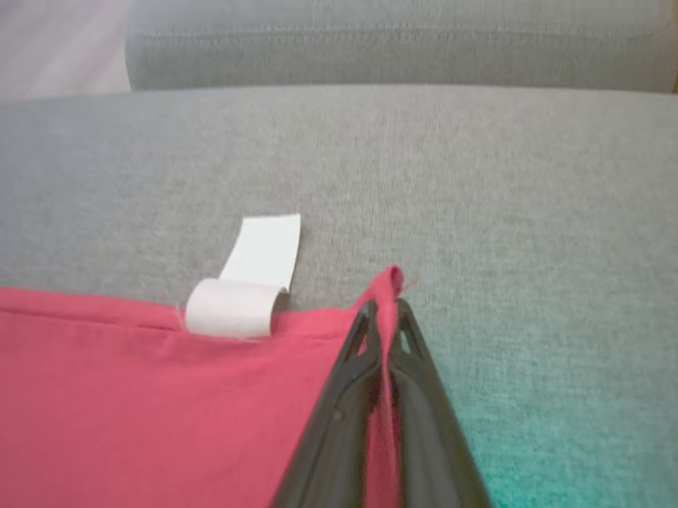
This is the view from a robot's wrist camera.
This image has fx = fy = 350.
### Work out how far the spot at column 465, row 66 is from the camera's viewpoint.
Around 30 cm.

### In this photo, does the white fabric tag located at column 246, row 281 lie less than 30 cm from the point the shot was taken from? Yes or no?
Yes

### Less than 63 cm between the lens and the spot at column 146, row 17? Yes or no?
Yes

### farther from camera: the spot at column 167, row 379 than the spot at column 289, row 99? Yes or no?
No

